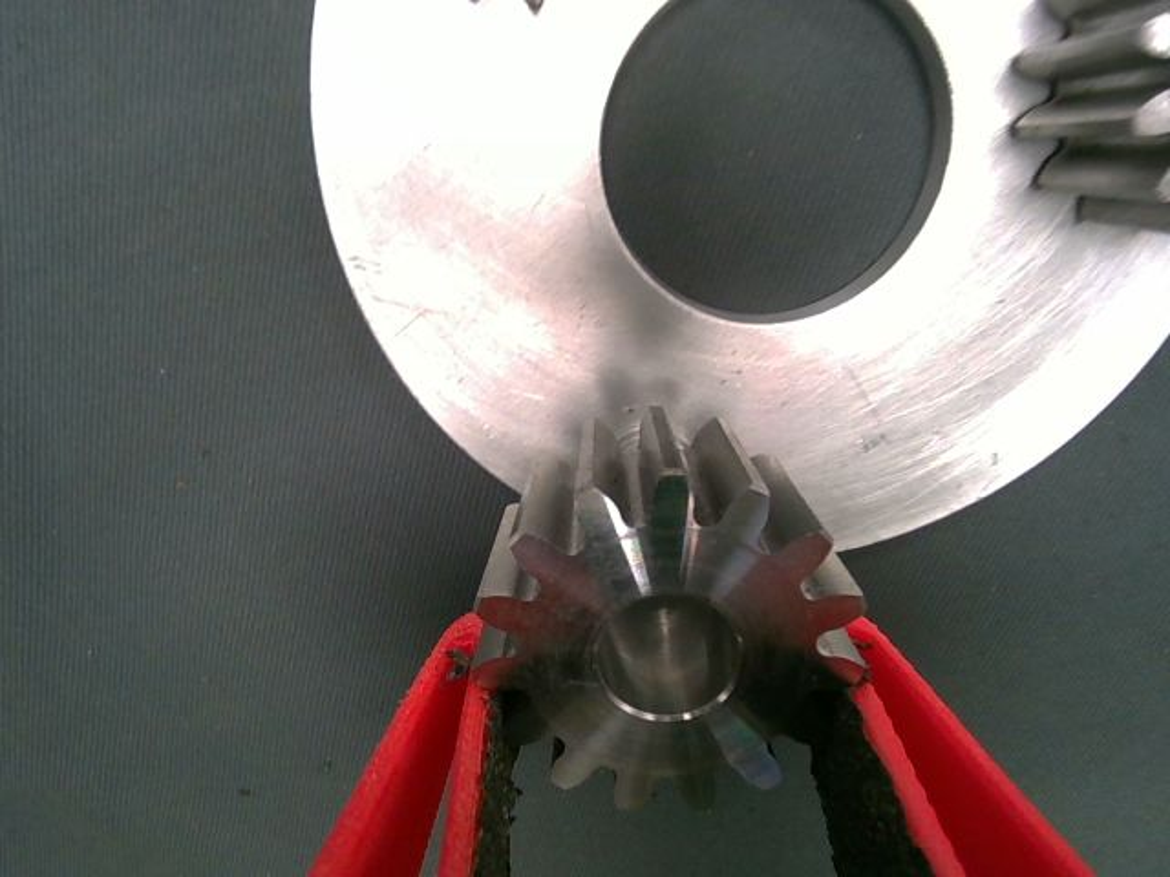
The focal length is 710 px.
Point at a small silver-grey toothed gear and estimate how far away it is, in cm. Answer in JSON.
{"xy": [668, 602], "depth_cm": 7.2}
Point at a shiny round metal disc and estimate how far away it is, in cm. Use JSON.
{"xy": [904, 397], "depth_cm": 11.7}
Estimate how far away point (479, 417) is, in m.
0.122
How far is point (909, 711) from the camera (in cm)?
7.2
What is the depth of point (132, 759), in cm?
16.2
